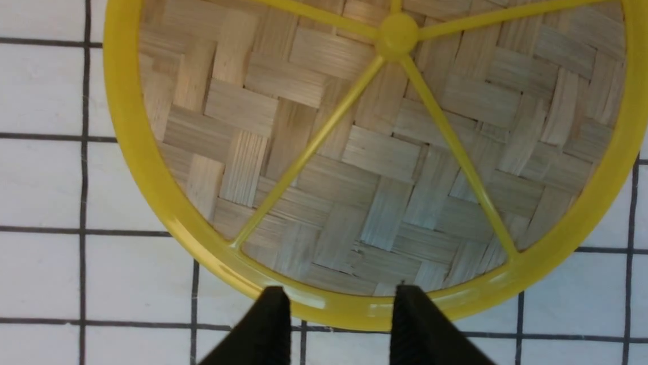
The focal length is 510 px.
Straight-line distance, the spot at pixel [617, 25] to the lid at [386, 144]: 0.105m.
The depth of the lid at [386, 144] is 0.193m.
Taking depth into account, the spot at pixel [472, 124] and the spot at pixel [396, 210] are 0.043m apart.
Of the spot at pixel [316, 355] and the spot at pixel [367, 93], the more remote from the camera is the spot at pixel [316, 355].
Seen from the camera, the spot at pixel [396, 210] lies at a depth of 0.197m.
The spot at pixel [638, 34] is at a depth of 0.206m.
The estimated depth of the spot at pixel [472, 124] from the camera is 0.193m.
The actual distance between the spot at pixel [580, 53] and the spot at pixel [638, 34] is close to 0.029m.
